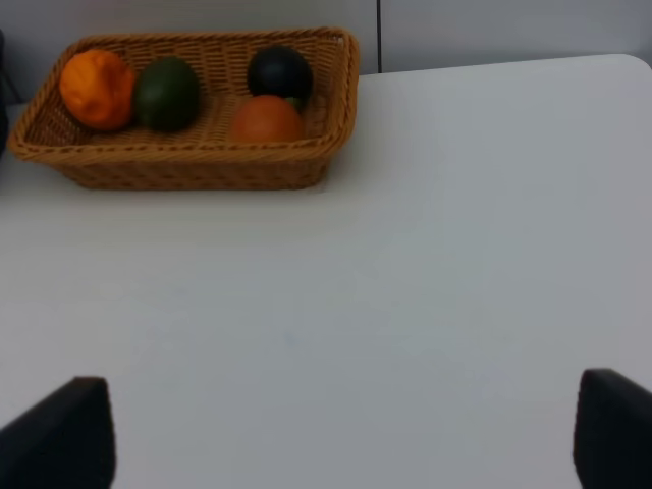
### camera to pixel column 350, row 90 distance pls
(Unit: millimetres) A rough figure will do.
555

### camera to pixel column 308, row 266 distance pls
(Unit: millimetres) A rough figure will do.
491

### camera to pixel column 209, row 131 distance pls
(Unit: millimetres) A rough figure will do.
631

